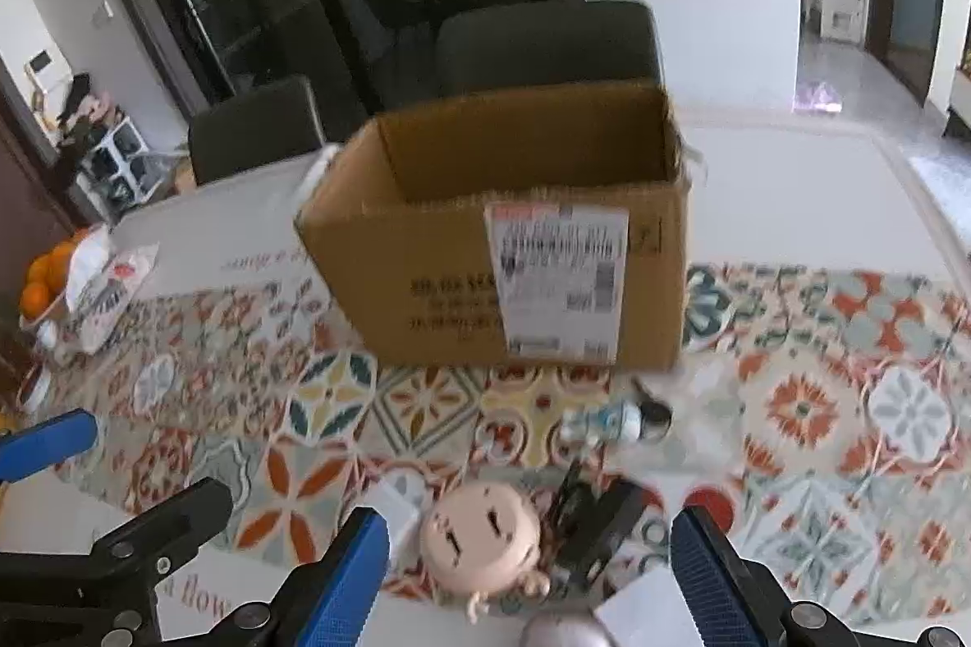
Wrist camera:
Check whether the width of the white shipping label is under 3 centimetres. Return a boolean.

False

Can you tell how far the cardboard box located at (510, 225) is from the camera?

The cardboard box located at (510, 225) sits 24.9 centimetres from the camera.

